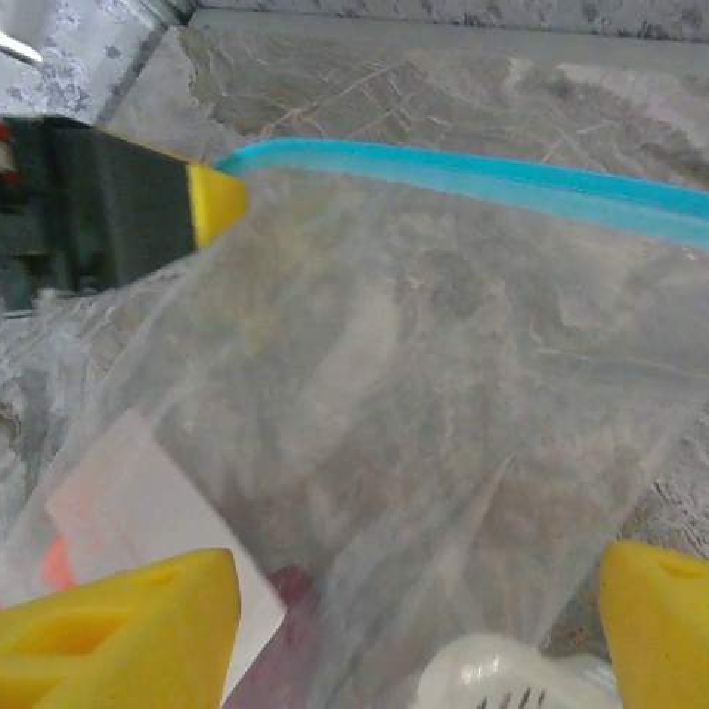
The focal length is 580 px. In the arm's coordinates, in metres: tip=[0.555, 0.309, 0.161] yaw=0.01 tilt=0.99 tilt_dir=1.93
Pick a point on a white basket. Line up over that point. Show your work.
White basket: at (480, 671)
Spot straight below the gripper: (600, 604)
Gap right in the image ~ -0.013 m
Gap up in the image ~ -0.016 m
Image right, in the arm's axes = (cos(yaw), sin(yaw)) = (cos(0.01), sin(0.01)) = (1.000, 0.010)
Image up, in the arm's axes = (-sin(yaw), cos(yaw)) = (-0.010, 1.000)
Move = gap right * image right + gap up * image up = -0.013 * (1.000, 0.010) + (-0.016) * (-0.010, 1.000) = (-0.013, -0.016) m
Target = tip + move = (0.555, 0.309) + (-0.013, -0.016) = (0.542, 0.293) m
Length of the move = sqrt((-0.013)**2 + (-0.016)**2) = 0.021 m
Lined up before moving (within 0.02 m)? 0.021 >= 0.02, so no
